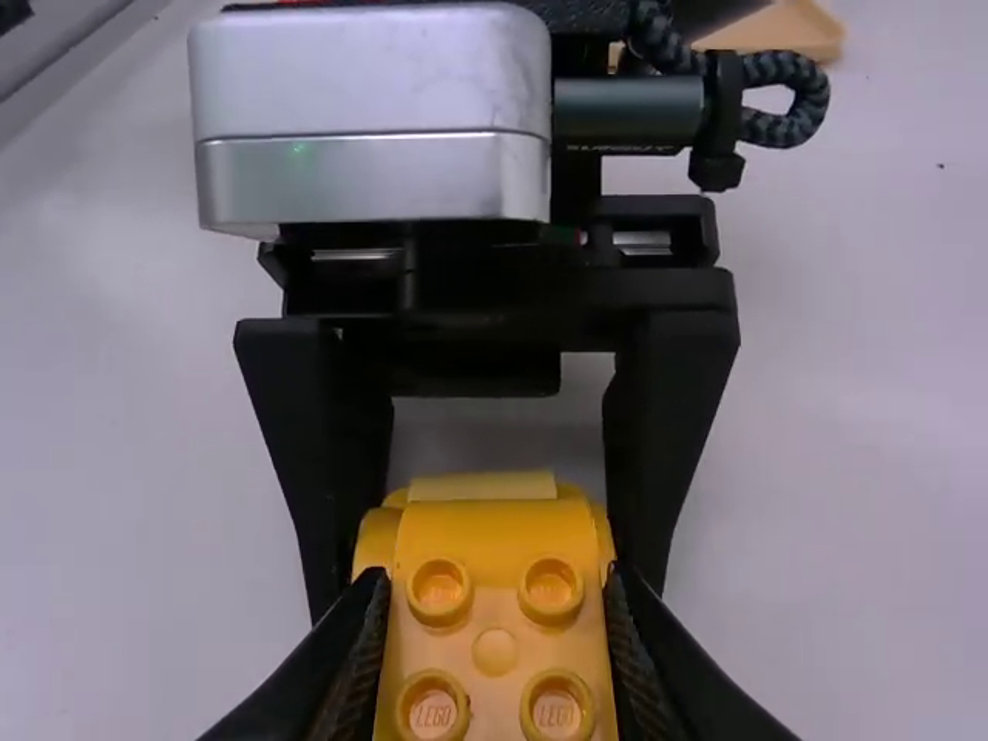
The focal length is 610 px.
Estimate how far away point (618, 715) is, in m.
0.086
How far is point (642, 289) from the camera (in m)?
0.121
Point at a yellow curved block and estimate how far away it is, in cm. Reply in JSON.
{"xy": [494, 619], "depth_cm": 8.8}
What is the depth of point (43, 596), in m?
0.155
